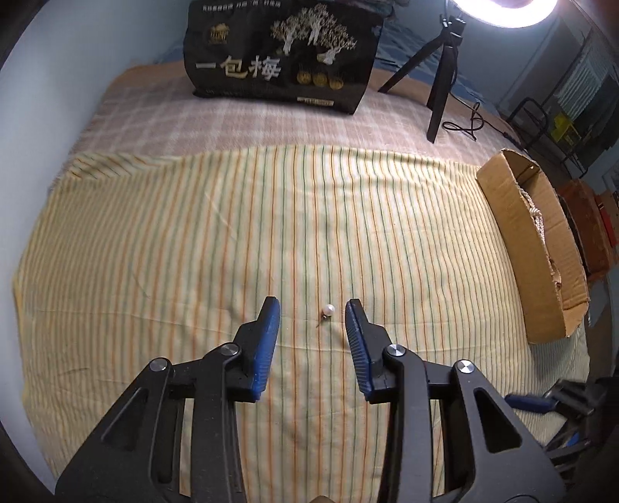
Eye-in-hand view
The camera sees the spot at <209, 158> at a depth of 209 mm.
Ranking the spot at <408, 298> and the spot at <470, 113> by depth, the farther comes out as the spot at <470, 113>.
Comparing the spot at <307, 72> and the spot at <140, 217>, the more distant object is the spot at <307, 72>.
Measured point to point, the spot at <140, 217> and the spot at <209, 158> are 87 mm apart.
